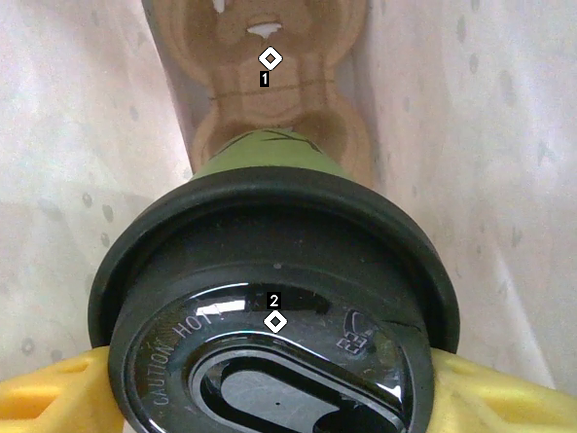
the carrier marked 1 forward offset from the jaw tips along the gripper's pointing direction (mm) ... 166
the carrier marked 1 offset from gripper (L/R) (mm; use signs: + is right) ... +1
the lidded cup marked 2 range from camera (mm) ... 68
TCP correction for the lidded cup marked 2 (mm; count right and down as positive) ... (+1, -28)
